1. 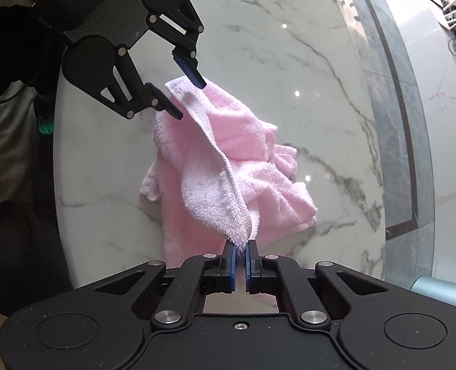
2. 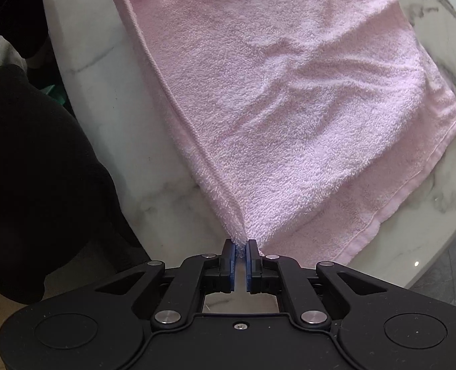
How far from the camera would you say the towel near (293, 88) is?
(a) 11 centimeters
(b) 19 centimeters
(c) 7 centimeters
b
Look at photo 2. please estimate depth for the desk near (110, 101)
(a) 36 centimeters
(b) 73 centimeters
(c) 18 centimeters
c
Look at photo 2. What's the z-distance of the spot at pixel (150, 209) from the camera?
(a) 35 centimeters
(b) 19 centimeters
b
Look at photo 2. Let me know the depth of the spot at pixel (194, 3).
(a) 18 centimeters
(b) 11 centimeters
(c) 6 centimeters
a
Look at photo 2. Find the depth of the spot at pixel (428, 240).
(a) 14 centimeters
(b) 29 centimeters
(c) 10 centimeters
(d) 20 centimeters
d
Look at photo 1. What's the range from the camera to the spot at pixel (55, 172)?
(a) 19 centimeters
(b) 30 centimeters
b
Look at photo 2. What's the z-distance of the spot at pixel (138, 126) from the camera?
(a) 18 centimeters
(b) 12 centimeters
a
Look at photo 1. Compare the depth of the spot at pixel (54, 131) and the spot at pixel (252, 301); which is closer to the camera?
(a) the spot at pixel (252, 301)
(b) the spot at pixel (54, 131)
b
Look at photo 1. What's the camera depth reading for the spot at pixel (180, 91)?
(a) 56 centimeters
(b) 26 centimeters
b
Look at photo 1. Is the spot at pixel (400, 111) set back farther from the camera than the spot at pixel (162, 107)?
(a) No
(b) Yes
b
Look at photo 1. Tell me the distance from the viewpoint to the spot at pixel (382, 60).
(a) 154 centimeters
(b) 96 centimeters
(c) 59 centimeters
b
